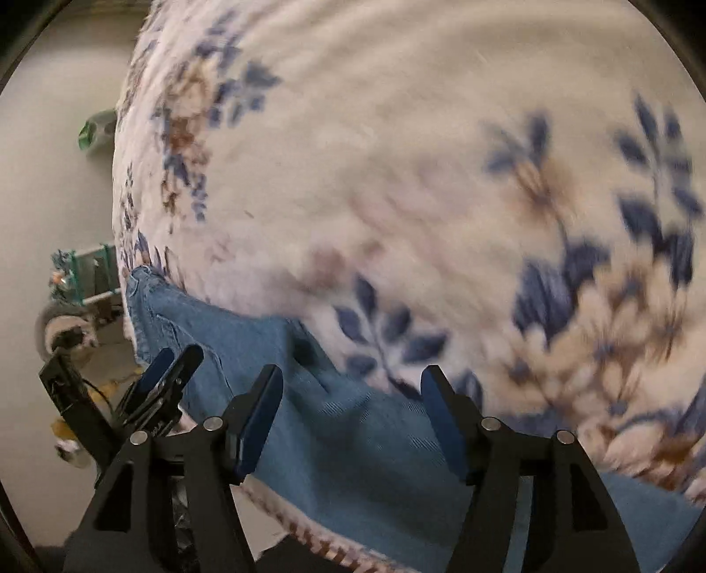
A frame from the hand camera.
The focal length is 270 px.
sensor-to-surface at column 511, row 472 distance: 5 cm
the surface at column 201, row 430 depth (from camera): 7 cm
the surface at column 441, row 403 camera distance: 9 cm
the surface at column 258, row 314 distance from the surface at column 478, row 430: 20 cm
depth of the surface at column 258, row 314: 23 cm
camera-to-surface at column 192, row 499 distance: 4 cm
